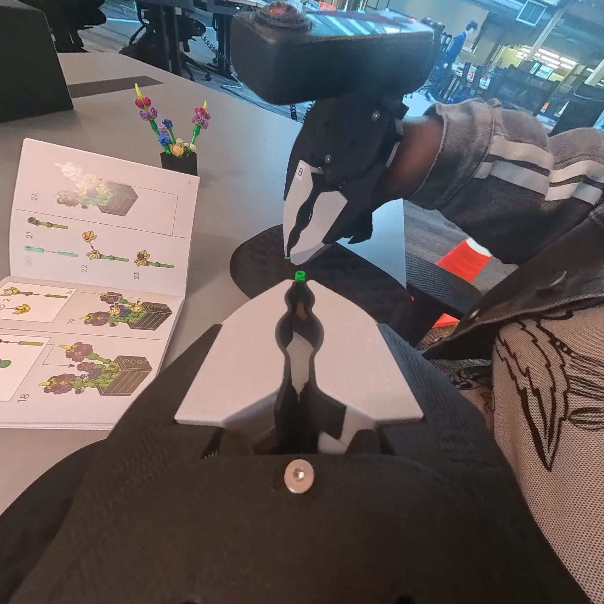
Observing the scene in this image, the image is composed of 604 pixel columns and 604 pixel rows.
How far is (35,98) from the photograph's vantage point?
329 millimetres

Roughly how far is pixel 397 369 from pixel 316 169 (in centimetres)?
19.0

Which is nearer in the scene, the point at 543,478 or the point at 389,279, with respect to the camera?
the point at 543,478

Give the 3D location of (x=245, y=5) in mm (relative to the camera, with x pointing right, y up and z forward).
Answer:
(-637, 3365, 2876)

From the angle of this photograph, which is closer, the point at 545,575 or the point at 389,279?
the point at 545,575

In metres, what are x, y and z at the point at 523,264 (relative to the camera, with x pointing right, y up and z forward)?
(0.204, 0.035, 0.234)

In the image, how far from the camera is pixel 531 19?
417.1 cm

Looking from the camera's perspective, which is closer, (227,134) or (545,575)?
(545,575)

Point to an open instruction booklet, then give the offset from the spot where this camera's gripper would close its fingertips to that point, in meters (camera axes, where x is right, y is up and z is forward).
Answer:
(98, 261), offset (-0.155, 0.022, 0.050)

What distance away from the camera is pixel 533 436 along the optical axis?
152 millimetres

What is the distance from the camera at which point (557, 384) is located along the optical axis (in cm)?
15.2

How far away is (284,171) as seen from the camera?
16.69 inches

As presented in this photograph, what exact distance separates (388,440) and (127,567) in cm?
5.2

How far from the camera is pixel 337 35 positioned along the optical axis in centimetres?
11.1

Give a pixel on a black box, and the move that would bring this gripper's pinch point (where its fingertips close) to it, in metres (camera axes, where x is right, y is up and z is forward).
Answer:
(29, 65), offset (-0.333, 0.281, 0.167)

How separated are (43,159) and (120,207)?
59mm

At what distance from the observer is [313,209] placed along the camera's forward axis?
0.214 meters

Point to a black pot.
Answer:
(179, 164)

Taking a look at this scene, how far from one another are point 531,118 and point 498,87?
357.5cm

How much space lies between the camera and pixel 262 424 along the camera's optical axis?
69 mm
